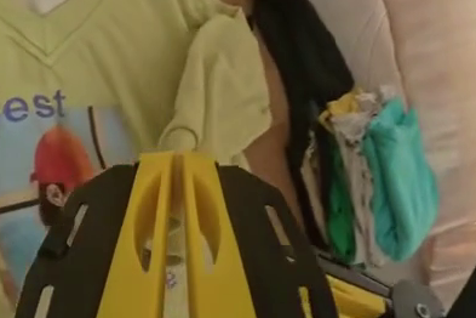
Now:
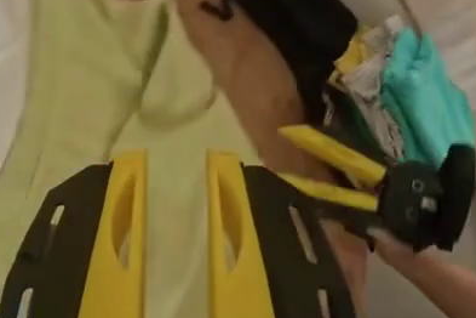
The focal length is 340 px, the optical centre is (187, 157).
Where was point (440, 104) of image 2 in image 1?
[412, 170]
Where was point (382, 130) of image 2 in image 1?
[356, 175]
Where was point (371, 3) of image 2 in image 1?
[370, 70]
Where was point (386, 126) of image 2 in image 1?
[361, 172]
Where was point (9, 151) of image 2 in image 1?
[58, 1]
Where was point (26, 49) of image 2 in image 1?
out of view
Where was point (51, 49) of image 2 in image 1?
out of view
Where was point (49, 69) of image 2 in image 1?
out of view
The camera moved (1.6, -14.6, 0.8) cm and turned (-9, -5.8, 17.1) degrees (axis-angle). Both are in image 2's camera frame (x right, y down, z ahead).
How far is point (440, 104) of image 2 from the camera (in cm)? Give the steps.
Same point in image 1: (412, 170)
Lens distortion: too large to triangulate
Estimated depth ~ 68.8 cm
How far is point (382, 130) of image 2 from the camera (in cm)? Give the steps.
Same point in image 1: (356, 175)
Lens distortion: too large to triangulate
Estimated depth ~ 70.6 cm
